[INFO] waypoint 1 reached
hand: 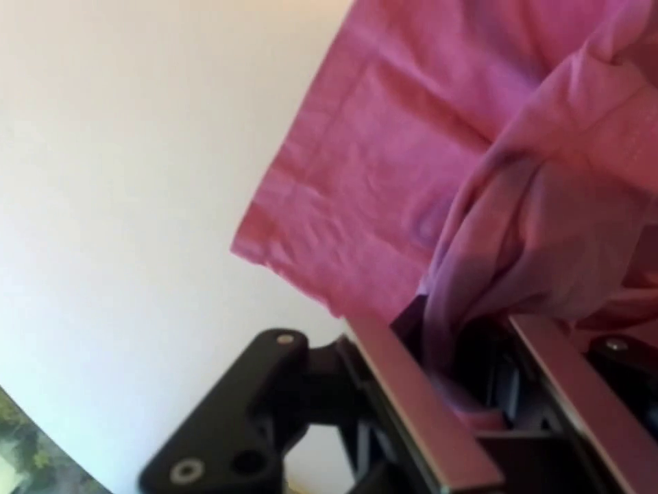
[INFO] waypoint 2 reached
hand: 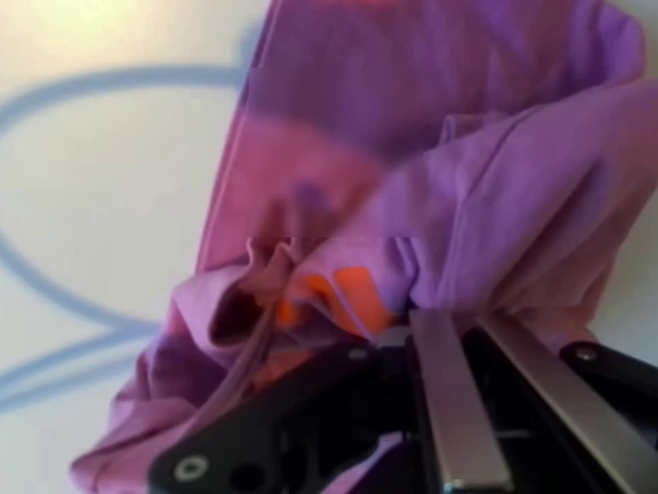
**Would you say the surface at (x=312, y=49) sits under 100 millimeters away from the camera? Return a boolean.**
false

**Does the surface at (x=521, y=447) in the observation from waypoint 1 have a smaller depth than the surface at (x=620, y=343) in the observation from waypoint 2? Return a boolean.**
true

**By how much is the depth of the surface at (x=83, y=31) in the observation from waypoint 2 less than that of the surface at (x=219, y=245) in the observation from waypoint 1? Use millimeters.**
136 millimeters

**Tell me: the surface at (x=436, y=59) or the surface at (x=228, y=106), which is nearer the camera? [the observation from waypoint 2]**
the surface at (x=436, y=59)

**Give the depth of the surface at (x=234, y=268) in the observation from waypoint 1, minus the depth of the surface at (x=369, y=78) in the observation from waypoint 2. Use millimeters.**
166 millimeters

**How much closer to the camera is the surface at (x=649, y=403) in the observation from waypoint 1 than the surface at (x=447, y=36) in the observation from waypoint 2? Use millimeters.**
54 millimeters

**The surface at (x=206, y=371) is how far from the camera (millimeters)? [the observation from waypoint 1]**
409 millimeters

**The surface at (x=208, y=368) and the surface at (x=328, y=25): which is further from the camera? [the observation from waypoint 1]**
the surface at (x=208, y=368)

